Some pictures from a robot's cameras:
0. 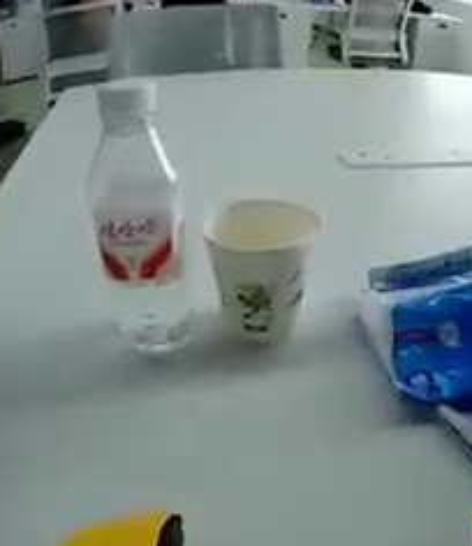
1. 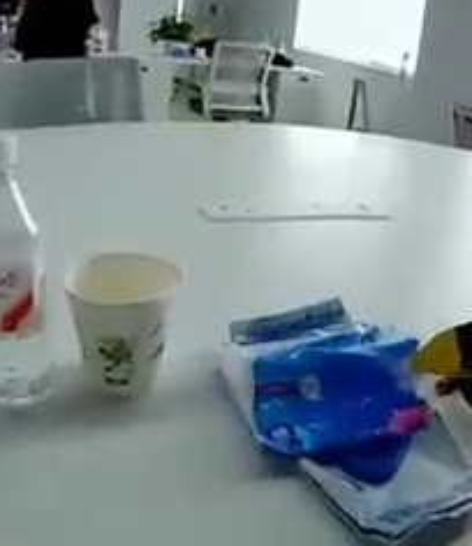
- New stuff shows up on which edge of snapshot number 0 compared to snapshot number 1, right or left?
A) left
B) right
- A
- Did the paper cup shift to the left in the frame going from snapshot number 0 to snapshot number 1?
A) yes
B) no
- A
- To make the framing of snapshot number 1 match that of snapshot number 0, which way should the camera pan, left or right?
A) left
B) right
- A
